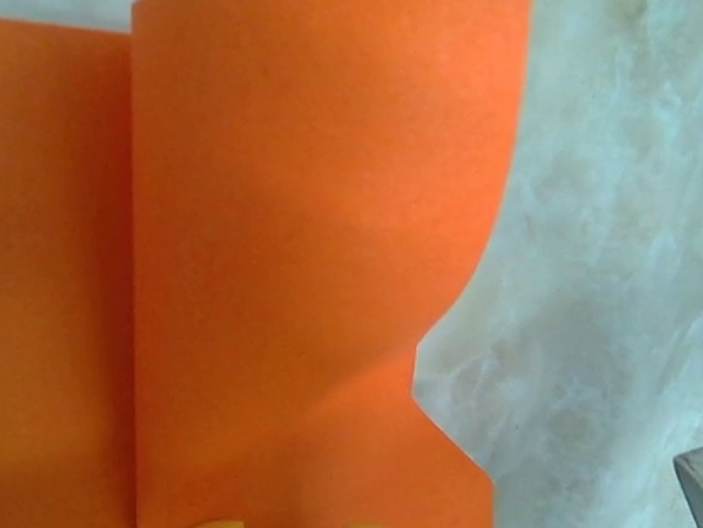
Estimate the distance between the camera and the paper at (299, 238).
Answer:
7.7 cm.
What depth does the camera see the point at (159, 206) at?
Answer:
7.0 cm.
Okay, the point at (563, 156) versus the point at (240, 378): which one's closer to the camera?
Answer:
The point at (240, 378).
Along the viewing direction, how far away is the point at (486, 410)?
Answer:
13.7 cm.
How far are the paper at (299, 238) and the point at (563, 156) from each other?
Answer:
8.4 cm.
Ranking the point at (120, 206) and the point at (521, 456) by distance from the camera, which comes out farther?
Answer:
The point at (521, 456).
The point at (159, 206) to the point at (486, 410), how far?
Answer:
9.0 cm.
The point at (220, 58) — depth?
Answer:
6.7 cm.
